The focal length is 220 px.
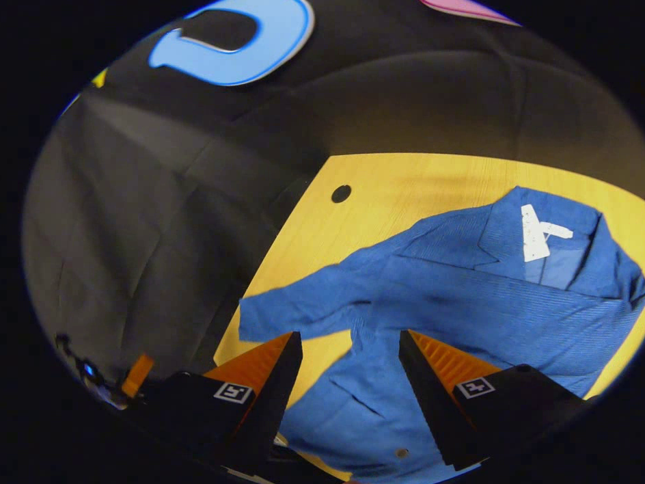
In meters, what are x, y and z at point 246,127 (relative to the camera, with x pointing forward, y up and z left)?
(0.452, 0.322, 0.192)

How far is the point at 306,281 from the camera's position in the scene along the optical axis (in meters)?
0.431

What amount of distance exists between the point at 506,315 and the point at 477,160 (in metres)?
0.307

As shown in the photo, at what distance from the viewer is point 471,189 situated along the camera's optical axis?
0.297 metres

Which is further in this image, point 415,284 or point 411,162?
point 411,162

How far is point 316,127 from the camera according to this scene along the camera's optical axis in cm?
41.2

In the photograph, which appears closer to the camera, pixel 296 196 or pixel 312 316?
pixel 312 316

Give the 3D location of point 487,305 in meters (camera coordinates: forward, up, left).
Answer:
(0.206, -0.090, -0.205)

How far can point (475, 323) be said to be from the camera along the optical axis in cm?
20.5

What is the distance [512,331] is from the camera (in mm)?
166

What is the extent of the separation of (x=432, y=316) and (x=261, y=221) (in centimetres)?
72.1

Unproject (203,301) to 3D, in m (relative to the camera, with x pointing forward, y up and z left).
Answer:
(0.892, -0.311, 0.569)

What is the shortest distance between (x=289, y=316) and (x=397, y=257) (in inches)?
9.79

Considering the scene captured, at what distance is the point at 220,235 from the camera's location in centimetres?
86.5

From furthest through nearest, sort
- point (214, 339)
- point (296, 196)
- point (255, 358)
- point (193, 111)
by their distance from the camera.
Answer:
point (214, 339) > point (296, 196) > point (193, 111) > point (255, 358)

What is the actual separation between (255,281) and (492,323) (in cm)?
53.4

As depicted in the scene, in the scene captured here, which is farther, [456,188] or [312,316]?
[312,316]

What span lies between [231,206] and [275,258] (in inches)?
13.90

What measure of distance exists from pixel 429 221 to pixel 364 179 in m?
0.210

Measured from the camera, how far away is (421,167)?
0.381 metres

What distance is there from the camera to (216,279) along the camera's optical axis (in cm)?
94.0

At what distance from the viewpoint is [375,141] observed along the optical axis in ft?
1.351

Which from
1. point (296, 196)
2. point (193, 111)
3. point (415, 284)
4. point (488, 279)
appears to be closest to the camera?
point (488, 279)
